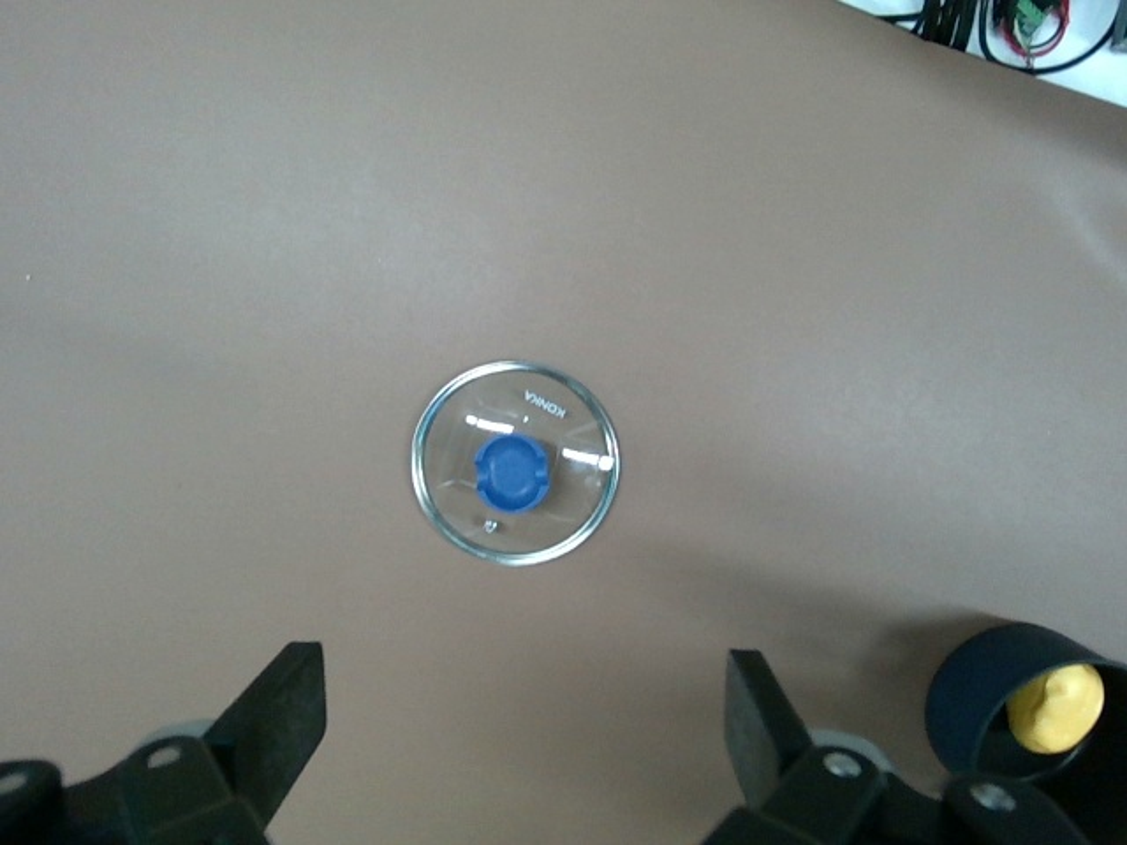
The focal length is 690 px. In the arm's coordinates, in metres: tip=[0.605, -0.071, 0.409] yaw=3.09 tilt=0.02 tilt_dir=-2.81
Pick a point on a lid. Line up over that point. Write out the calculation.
Lid: pixel (518, 463)
Going straight down, the gripper lands at: (547, 473)
Error right in the image ≈ -0.021 m
Error up in the image ≈ 0.008 m
Image right, in the arm's axes = (cos(yaw), sin(yaw)) = (cos(3.09), sin(3.09)) = (-0.999, 0.052)
Image up, in the arm's axes = (-sin(yaw), cos(yaw)) = (-0.052, -0.999)
Move = error right · image right + error up · image up = -0.021 · (-0.999, 0.052) + 0.008 · (-0.052, -0.999) = (0.021, -0.009) m
Goal = tip + move = (0.605, -0.071) + (0.021, -0.009) = (0.626, -0.080) m
Distance to move = √(0.021² + (-0.009)²) = 0.023 m
Lined up before the move (within 0.02 m)? 0.023 ≥ 0.02, so no
